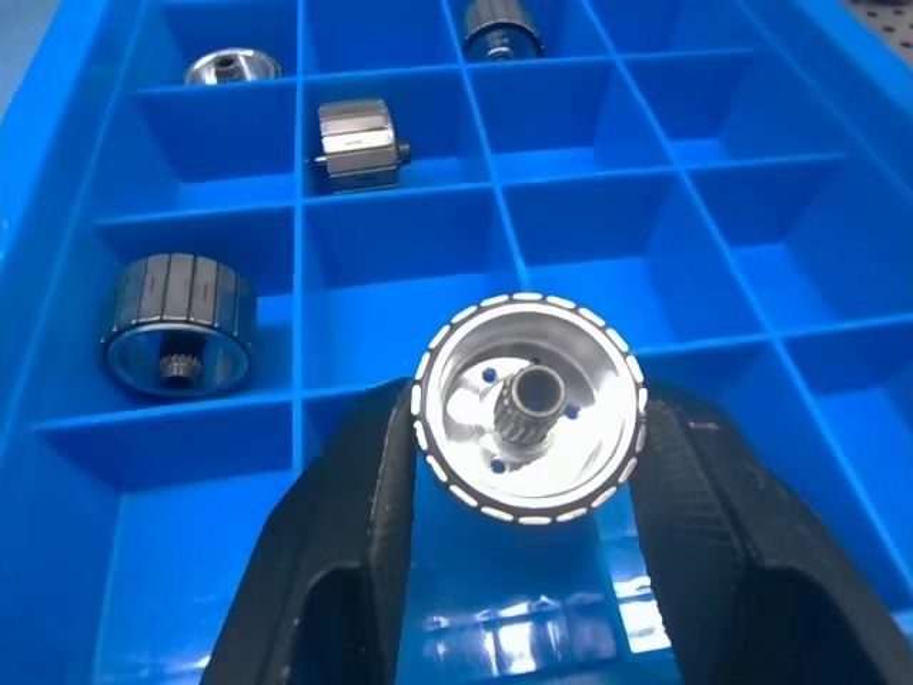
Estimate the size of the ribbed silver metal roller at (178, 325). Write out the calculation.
Actual size ~ 3.4 cm
Edge pixels: (170, 395), (188, 254)
Size in pixels = sqrt((188 - 170)**2 + (395 - 254)**2) = 142 px
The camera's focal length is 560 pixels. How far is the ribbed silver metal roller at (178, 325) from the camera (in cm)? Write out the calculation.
Distance = focal length * actual size / size in pixels = 560 * 3.4 / 142 = 13.4 cm
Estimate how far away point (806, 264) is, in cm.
17.3
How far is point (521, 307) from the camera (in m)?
0.098
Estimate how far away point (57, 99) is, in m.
0.129
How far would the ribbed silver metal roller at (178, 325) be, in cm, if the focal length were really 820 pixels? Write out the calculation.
Distance = focal length * actual size / size in pixels = 820 * 3.4 / 142 = 19.6 cm
